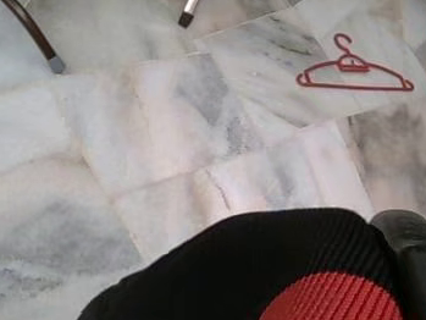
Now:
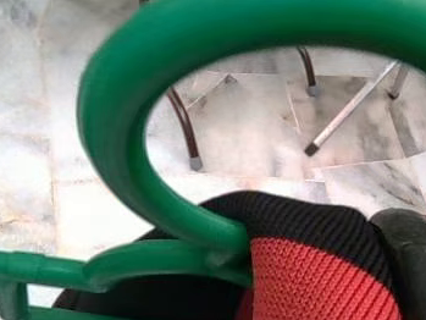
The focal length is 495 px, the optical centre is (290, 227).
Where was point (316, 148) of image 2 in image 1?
[190, 16]
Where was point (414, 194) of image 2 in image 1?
[309, 43]
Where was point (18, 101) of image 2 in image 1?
out of view
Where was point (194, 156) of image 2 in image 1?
[52, 58]
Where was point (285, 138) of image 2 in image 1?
[152, 13]
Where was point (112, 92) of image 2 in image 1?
moved
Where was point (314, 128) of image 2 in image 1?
out of view
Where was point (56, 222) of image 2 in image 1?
out of view
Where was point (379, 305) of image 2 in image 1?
on the gripper
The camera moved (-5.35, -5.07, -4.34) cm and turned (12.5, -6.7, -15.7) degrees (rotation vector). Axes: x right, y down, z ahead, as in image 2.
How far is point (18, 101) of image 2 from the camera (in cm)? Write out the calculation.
Match in image 1: out of view, so can't triangulate
Depth: about 95.4 cm
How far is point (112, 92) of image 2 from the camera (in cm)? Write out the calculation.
Match in image 1: it moved, so can't triangulate
Depth: about 7.0 cm
